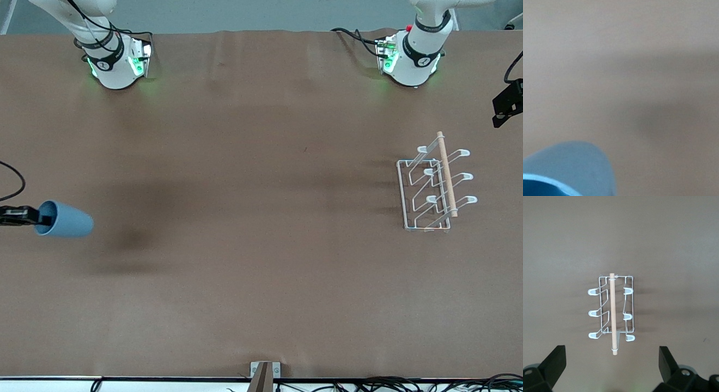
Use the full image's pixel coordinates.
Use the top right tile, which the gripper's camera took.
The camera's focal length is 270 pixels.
Estimate how far pixel [555, 168] lies from pixel [714, 29] in the physical scene.
=> 12.6 inches
How much is the distance from pixel [592, 153] to pixel [699, 58]?
=> 10.7 inches
Tell me how far into the scene pixel [590, 139] sits, measured from the camera.
=> 20.2 inches
Determine the distance from pixel [651, 74] to pixel [590, 139].
=> 6.9 inches
Would pixel [555, 168] be more than 2 inches from the camera in this shot?
=> Yes
